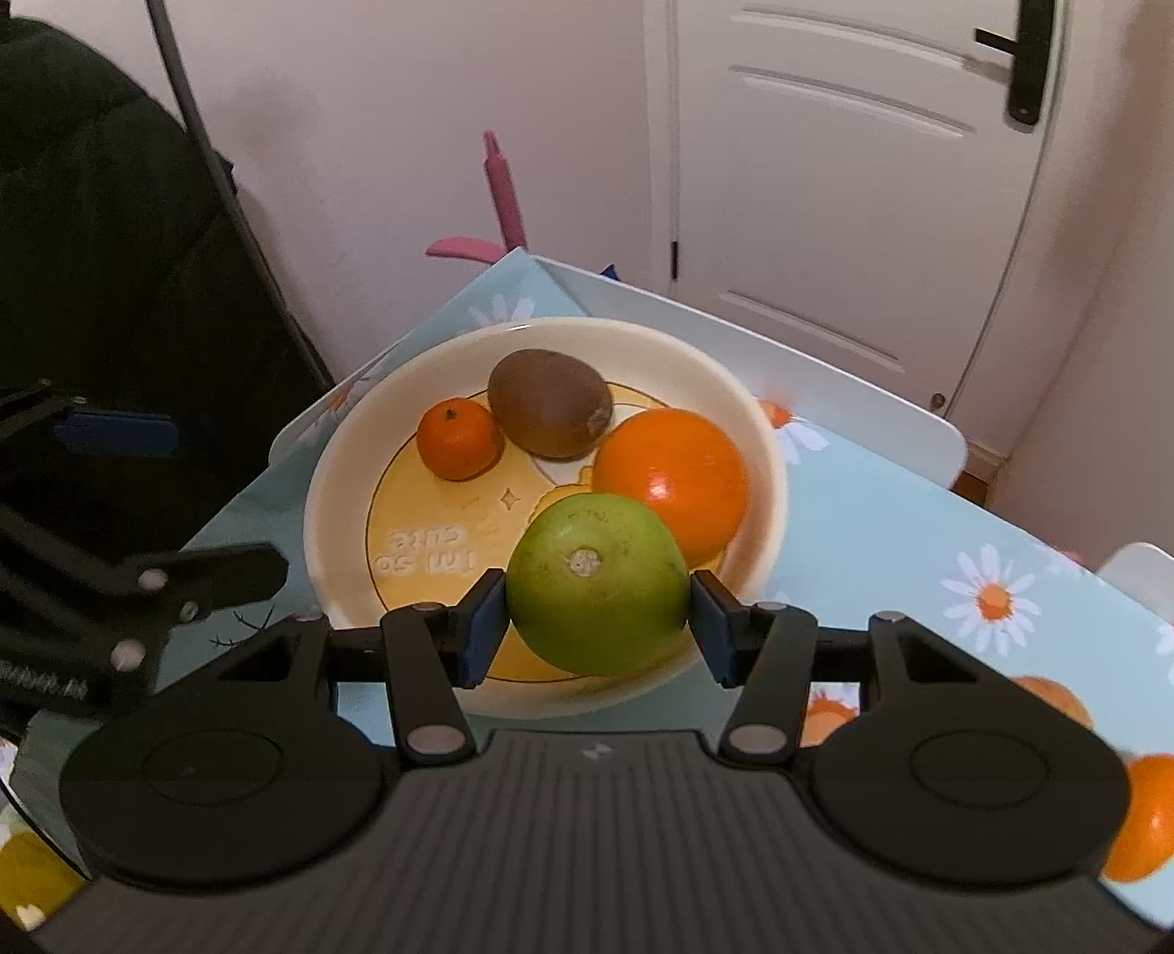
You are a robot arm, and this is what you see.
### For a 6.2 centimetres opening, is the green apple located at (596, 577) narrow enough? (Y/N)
Y

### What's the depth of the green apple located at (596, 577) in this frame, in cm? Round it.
12

